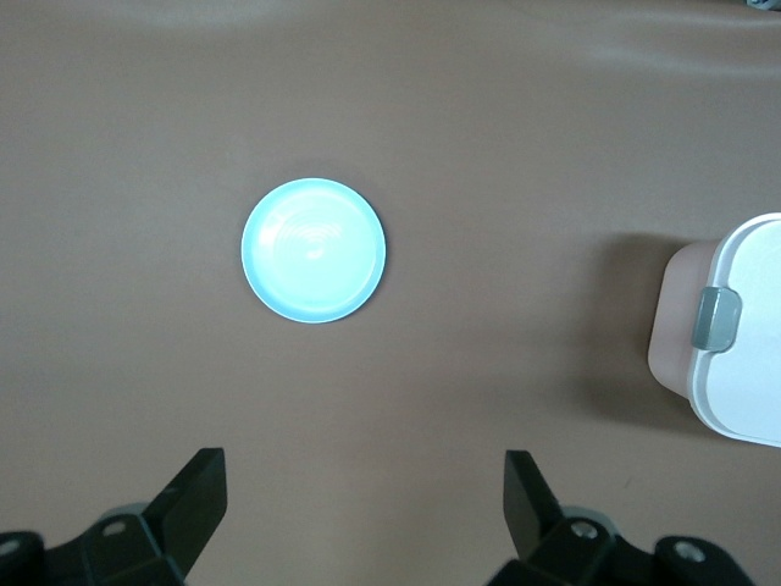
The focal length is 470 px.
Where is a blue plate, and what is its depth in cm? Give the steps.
Position in the image: (313, 241)
Endpoints: (313, 178), (313, 322)
Span in the image = 322 - 178 = 144 px
True span ≈ 18.6 cm
Depth = focal length · true span / span in the image = 470 · 18.6 / 144 = 60.7 cm
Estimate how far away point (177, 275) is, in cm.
62.5
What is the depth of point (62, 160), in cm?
61.5
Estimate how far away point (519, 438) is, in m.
0.643
